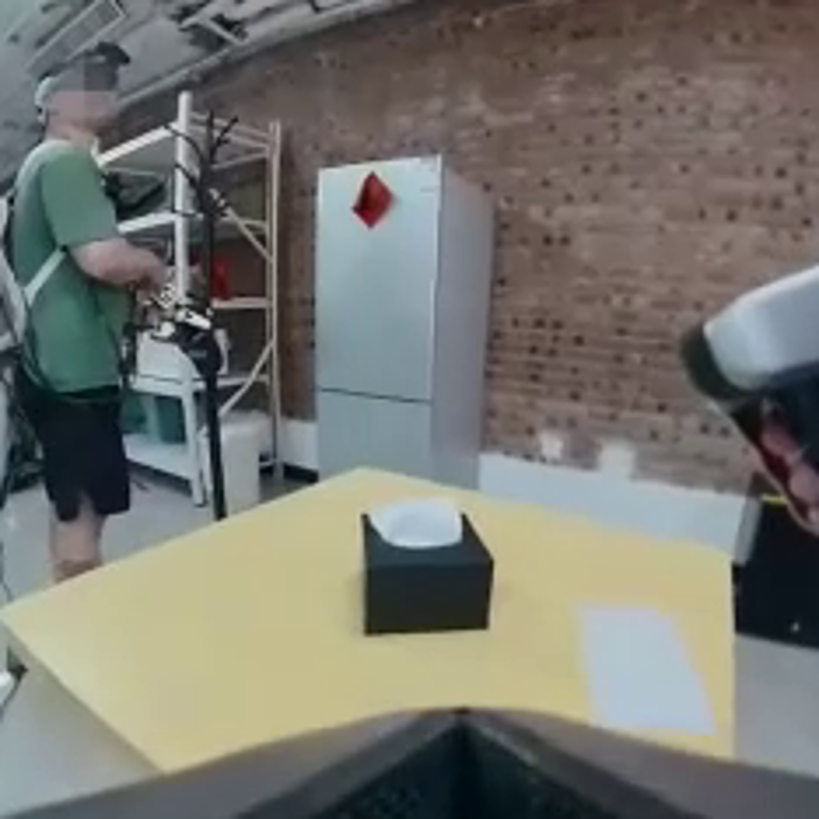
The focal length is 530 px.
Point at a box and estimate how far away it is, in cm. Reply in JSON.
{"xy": [428, 572], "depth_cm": 43.9}
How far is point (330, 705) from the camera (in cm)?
36.1
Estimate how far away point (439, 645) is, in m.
0.443
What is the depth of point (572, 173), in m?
1.951
